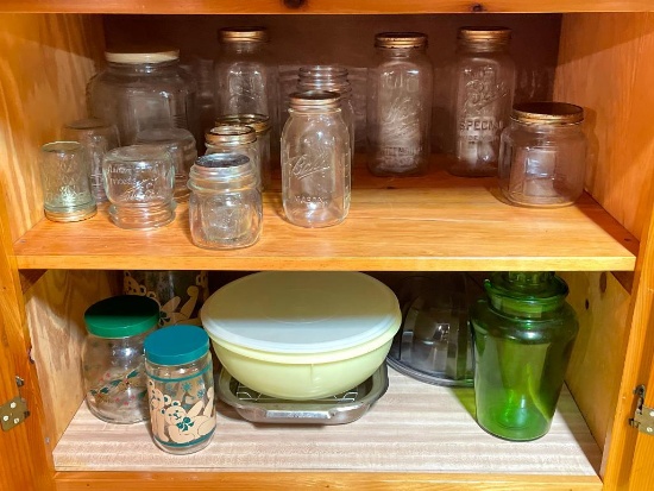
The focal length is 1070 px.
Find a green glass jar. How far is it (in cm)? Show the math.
Location: (521, 352)
Endpoints: (511, 439), (529, 272)
Size in the image = √((529 − 511)² + (439 − 272)²) = 168 px
Real size ≈ 25.0 cm
Depth = focal length × real size ÷ size in the image = 1070 × 25.0 ÷ 168 = 159.2 cm
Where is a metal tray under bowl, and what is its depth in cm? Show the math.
Location: (303, 408)
Endpoints: (226, 403), (385, 391)
Size in the image = √((385 − 226)² + (403 − 391)²) = 159 px
Real size ≈ 24.0 cm
Depth = focal length × real size ÷ size in the image = 1070 × 24.0 ÷ 159 = 161.5 cm
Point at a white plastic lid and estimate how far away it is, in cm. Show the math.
Location: (301, 312)
Endpoints: (201, 314), (398, 309)
Size in the image = √((398 − 201)² + (314 − 309)²) = 197 px
Real size ≈ 30.3 cm
Depth = focal length × real size ÷ size in the image = 1070 × 30.3 ÷ 197 = 164.6 cm
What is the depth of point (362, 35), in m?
1.763
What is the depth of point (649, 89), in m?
1.395
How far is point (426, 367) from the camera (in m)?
1.745
